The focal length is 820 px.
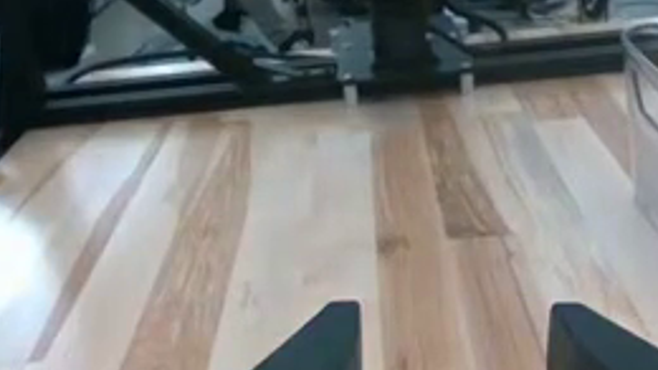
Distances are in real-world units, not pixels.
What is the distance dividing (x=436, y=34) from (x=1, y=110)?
397 mm

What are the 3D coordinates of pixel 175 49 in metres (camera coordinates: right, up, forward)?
(-0.154, 0.138, 0.856)

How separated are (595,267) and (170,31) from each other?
0.447m

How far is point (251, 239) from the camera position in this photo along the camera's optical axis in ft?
1.741

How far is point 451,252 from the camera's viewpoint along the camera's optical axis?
1.596ft

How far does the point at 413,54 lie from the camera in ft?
2.434

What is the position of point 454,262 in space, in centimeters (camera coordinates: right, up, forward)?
(7.3, -4.5, 47.4)

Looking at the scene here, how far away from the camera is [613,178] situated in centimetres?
55.0

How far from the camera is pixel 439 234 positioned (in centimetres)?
50.8

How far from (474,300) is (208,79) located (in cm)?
43.7

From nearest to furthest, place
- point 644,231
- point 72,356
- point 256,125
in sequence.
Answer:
point 72,356
point 644,231
point 256,125

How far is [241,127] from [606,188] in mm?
325

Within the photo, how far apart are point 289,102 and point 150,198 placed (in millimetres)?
205

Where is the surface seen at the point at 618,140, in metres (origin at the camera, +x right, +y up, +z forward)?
(0.219, 0.033, 0.609)

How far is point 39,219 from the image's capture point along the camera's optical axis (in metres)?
0.598

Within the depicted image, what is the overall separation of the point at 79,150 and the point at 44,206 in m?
0.111

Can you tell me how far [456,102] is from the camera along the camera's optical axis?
719 millimetres

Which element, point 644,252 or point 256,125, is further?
point 256,125

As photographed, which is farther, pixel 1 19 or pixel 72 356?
pixel 1 19

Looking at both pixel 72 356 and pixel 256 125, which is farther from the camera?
pixel 256 125

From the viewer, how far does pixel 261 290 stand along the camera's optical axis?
1.551 feet

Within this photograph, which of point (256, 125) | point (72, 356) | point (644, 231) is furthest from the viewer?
point (256, 125)

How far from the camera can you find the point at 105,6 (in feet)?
2.720
